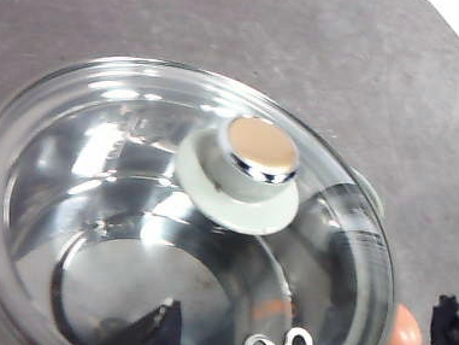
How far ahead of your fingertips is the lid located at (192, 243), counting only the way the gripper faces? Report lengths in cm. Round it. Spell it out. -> twenty-six centimetres
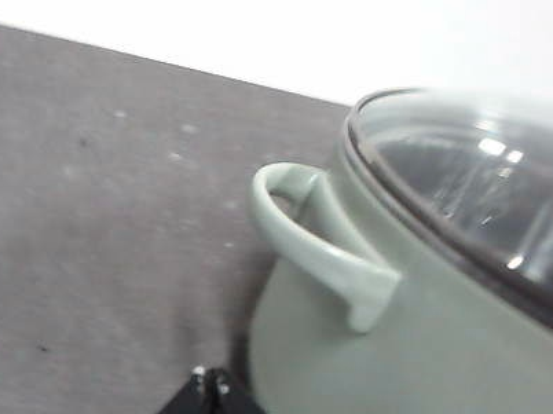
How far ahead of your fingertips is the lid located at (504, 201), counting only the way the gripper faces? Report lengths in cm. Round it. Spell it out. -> twenty-one centimetres
